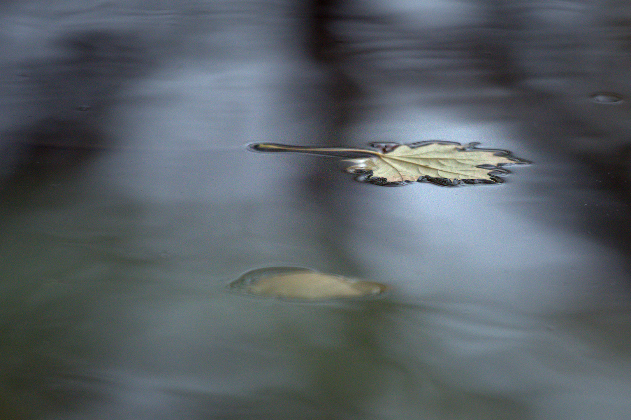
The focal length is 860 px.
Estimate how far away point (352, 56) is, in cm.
53.9
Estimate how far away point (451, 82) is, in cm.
48.5
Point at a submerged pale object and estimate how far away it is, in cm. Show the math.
Position in the image: (302, 285)
Edge pixels: (230, 284), (385, 289)
Apparent span = √((385 − 230)² + (289 − 284)²) = 155 px
True span ≈ 5.7 cm
Depth = focal length × true span ÷ apparent span = 860 × 5.7 ÷ 155 = 31.6 cm
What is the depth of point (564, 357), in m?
0.29
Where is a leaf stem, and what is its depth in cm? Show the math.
Position in the image: (308, 149)
Edge pixels: (250, 146), (383, 154)
Apparent span = √((383 − 250)² + (154 − 146)²) = 133 px
True span ≈ 6.3 cm
Depth = focal length × true span ÷ apparent span = 860 × 6.3 ÷ 133 = 40.7 cm
